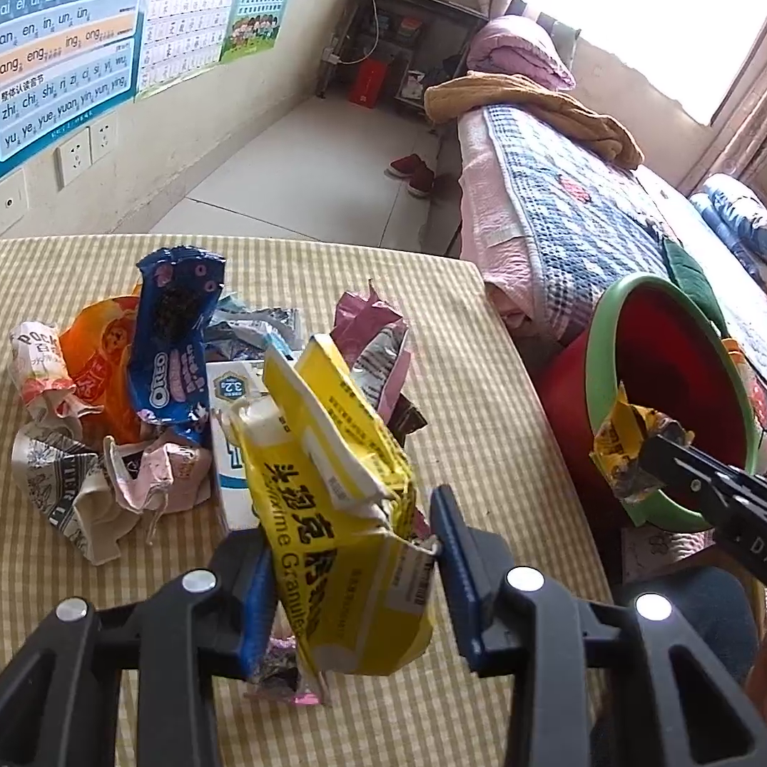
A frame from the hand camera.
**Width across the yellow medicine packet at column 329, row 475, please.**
The physical width of the yellow medicine packet at column 329, row 475 comes out to 3.7 cm.

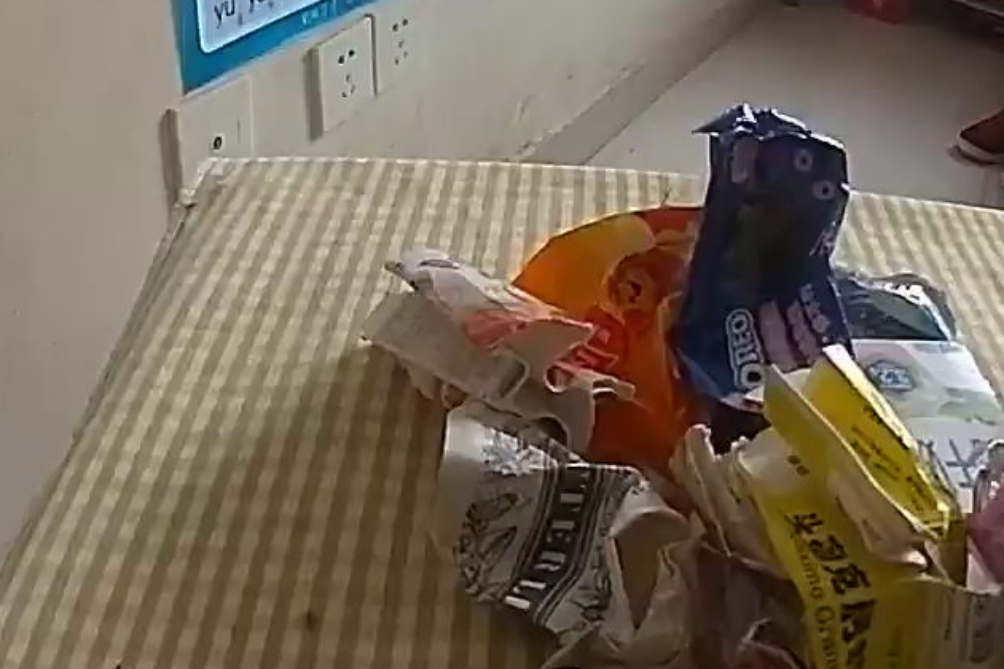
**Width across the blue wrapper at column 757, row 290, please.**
The physical width of the blue wrapper at column 757, row 290 comes out to 4.3 cm.

